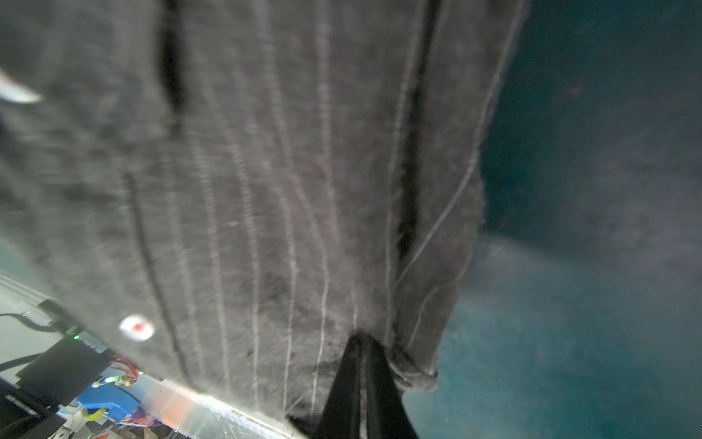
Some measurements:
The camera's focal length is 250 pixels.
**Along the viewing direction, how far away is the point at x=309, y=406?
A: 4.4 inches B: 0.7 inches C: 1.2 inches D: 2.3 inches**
A

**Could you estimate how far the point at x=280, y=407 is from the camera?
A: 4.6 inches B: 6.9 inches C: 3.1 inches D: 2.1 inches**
A

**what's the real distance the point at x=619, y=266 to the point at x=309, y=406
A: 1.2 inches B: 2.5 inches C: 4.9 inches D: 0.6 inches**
C

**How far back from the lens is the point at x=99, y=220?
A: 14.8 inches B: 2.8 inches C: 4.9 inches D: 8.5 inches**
B

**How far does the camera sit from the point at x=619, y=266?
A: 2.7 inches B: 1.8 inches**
A

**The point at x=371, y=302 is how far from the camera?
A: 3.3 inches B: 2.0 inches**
A

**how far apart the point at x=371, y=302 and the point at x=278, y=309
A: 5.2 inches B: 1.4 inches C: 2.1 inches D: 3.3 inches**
B

